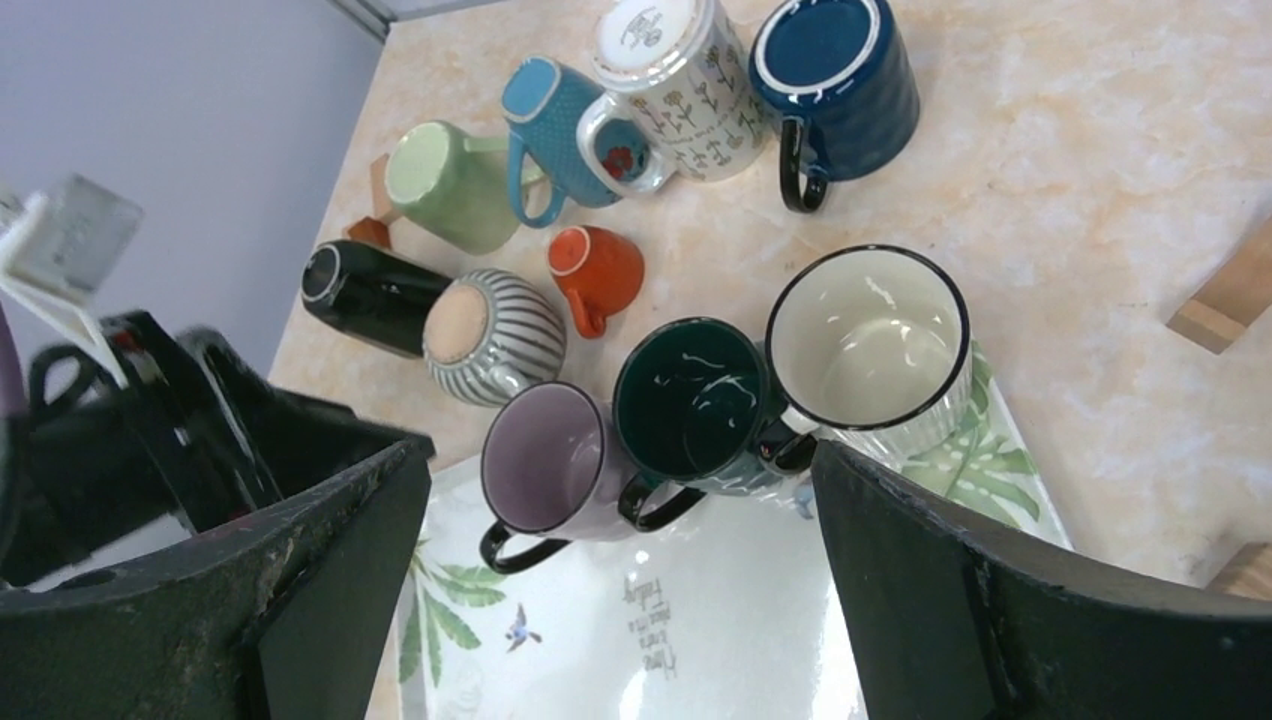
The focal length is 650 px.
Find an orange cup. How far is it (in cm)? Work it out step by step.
Pixel: (594, 255)
Edge pixels: (579, 226), (618, 311)
Span in pixels = √((618 − 579)² + (311 − 226)²) = 94 px
True span ≈ 6.7 cm
Distance = focal length × true span / span in pixels = 650 × 6.7 / 94 = 46.3 cm
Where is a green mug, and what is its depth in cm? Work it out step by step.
Pixel: (443, 173)
Edge pixels: (442, 239), (467, 135)
Span in pixels = √((467 − 442)² + (239 − 135)²) = 107 px
True span ≈ 8.8 cm
Distance = focal length × true span / span in pixels = 650 × 8.8 / 107 = 53.5 cm
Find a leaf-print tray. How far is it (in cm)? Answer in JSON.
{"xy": [594, 636], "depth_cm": 42.3}
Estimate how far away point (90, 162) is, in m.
0.591
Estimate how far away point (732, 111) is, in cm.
41.9
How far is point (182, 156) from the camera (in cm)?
65.1
